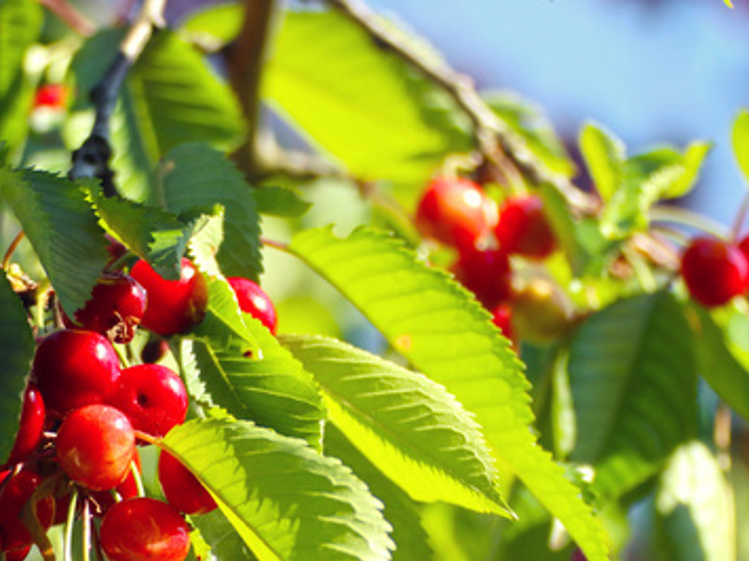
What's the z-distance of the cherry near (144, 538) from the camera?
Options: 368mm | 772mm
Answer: 368mm
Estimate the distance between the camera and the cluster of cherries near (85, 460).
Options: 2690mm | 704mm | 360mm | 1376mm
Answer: 360mm
